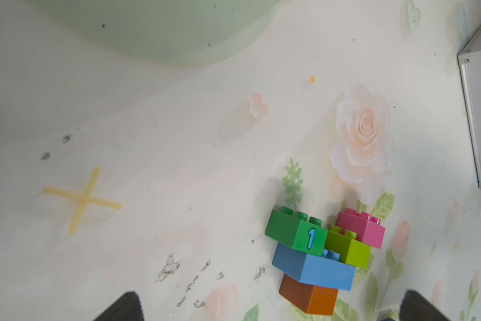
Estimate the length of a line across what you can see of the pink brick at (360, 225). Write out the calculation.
Physical size ≈ 4.5 cm
Opposite edges: (338, 215), (384, 236)
Apparent size = √((384 - 338)² + (236 - 215)²) = 51 px
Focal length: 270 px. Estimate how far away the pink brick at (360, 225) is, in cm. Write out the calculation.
Distance from the camera = focal length × physical size / apparent size = 270 × 4.5 / 51 = 23.8 cm
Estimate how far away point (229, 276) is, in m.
0.19
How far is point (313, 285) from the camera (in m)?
0.20
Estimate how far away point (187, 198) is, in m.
0.17
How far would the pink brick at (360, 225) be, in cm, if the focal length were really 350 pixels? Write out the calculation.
Distance from the camera = focal length × physical size / apparent size = 350 × 4.5 / 51 = 30.9 cm
